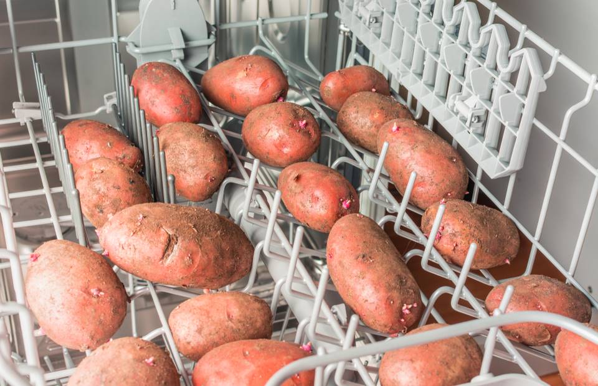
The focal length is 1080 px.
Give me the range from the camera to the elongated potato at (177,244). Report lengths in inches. 32.2
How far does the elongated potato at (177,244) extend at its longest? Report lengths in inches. 4.7
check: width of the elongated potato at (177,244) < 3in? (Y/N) Y
